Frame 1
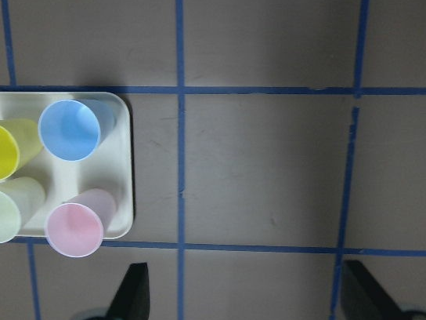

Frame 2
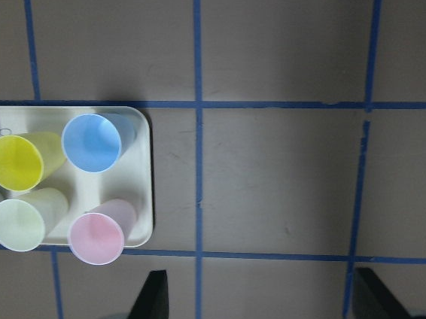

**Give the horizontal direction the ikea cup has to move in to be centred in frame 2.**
Right.

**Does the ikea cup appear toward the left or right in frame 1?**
Left.

